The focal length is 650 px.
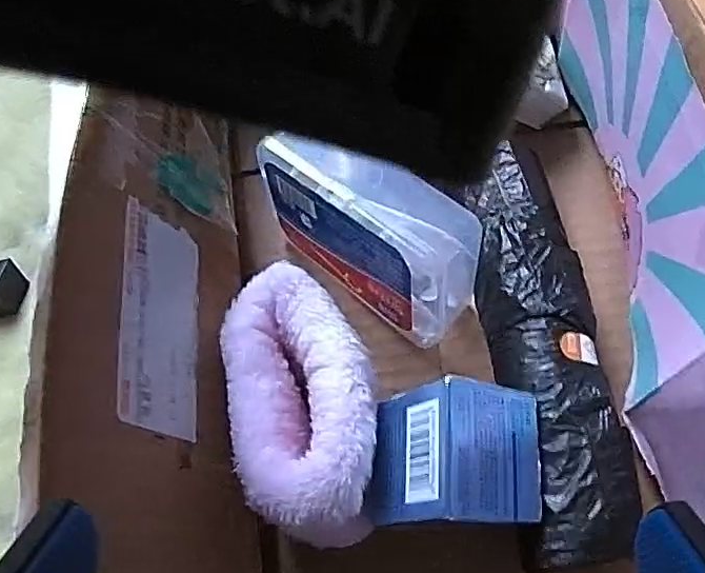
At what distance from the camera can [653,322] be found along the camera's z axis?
18.1cm

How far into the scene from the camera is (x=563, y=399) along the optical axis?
18.1 cm

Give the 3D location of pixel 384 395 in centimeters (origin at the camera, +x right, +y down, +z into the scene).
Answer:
(1.1, 3.7, 22.0)

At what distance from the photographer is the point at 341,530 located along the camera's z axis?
166 millimetres

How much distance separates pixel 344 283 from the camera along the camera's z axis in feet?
0.747

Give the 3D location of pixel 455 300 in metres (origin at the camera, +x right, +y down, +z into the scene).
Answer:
(0.032, 0.004, 0.200)

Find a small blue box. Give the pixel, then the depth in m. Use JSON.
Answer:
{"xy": [456, 454], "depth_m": 0.161}

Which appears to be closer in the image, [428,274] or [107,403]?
[107,403]

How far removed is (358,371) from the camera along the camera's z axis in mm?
179

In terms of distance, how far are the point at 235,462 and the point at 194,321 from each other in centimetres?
4.5

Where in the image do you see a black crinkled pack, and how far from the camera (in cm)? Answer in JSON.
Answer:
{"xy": [550, 343], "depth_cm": 19.1}

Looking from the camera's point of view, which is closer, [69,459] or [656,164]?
[69,459]

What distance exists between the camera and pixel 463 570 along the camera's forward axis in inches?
7.27

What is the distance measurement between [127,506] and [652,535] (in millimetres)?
117

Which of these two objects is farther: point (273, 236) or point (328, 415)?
point (273, 236)

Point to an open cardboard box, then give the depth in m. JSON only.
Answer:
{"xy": [150, 554], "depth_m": 0.144}

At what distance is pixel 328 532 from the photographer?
0.541 feet

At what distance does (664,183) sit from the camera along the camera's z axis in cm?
17.3

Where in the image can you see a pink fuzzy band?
(298, 396)

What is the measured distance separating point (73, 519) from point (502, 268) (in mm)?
153

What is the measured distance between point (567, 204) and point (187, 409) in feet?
0.518
